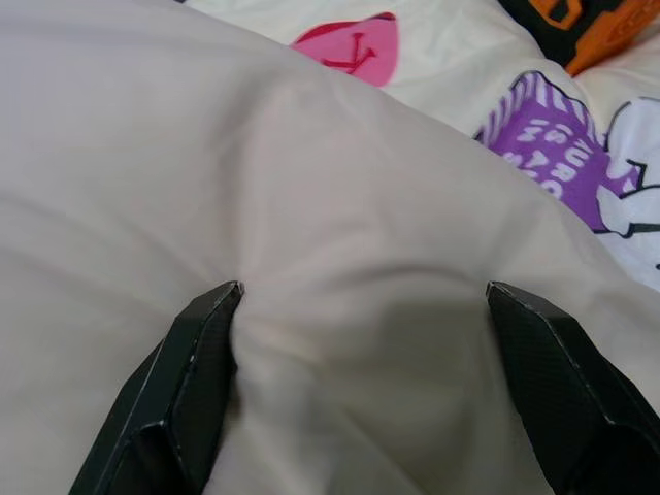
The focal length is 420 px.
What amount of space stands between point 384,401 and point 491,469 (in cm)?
2.7

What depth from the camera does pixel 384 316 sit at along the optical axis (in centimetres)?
9.8

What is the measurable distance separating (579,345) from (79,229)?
0.110 meters

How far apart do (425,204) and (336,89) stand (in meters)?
0.044

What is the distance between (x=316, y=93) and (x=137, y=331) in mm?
80

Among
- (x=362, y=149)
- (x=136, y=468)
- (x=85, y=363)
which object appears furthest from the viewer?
(x=362, y=149)

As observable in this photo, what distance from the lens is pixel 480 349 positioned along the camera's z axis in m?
0.101

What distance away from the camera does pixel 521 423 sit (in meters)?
0.094

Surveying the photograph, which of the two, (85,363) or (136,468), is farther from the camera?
(85,363)

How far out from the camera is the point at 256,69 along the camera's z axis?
4.79 inches

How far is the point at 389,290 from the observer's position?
0.100 m

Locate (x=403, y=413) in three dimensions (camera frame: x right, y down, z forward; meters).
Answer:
(0.016, 0.037, 0.090)

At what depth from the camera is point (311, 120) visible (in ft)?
0.391

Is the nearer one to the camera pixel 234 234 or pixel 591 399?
pixel 591 399

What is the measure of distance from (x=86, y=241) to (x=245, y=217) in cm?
3.8

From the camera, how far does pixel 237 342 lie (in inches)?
3.70

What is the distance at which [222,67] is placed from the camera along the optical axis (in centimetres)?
11.9

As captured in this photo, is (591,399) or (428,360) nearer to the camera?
(591,399)

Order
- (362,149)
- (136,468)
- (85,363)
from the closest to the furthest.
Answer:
(136,468) → (85,363) → (362,149)

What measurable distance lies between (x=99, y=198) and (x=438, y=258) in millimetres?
86

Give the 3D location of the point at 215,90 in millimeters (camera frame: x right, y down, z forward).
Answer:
(-32, -42, 116)

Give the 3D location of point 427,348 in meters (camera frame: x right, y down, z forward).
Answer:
(0.023, 0.025, 0.098)

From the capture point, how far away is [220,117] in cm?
11.4
